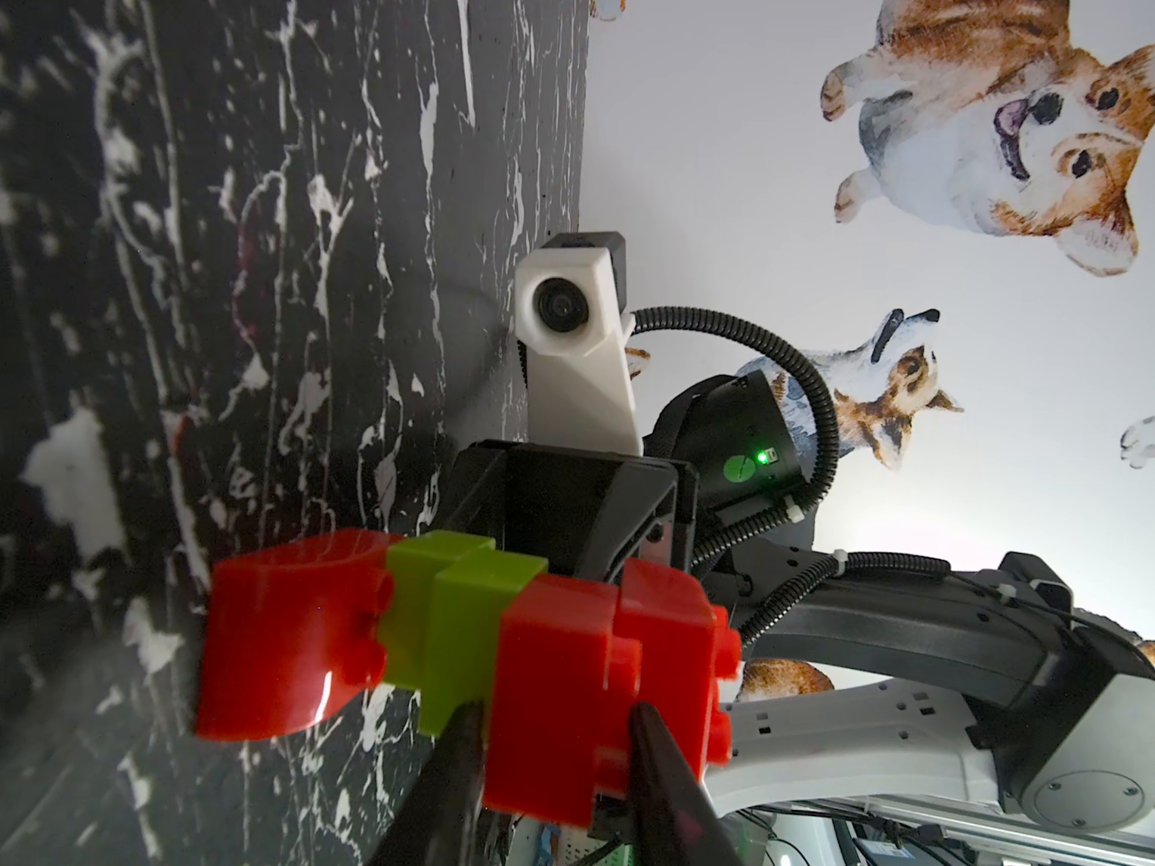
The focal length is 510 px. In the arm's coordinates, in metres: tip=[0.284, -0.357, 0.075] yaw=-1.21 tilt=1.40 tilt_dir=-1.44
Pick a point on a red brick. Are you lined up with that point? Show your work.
Red brick: at (554, 668)
Going straight down, the gripper lands at: (322, 685)
Gap right in the image ≈ 0.002 m
Gap up in the image ≈ 0.017 m
Image right, in the arm's axes = (cos(yaw), sin(yaw)) = (cos(-1.21), sin(-1.21)) = (0.353, -0.936)
Image up, in the arm's axes = (-sin(yaw), cos(yaw)) = (0.936, 0.353)
Move = gap right × image right + gap up × image up = 0.002 × (0.353, -0.936) + 0.017 × (0.936, 0.353) = (0.017, 0.004) m
New position = tip + move = (0.284, -0.357) + (0.017, 0.004) = (0.301, -0.353) m
Distance to move = √(0.017² + 0.004²) = 0.017 m
Lined up (within 0.02 m)? 0.017 < 0.02, so yes
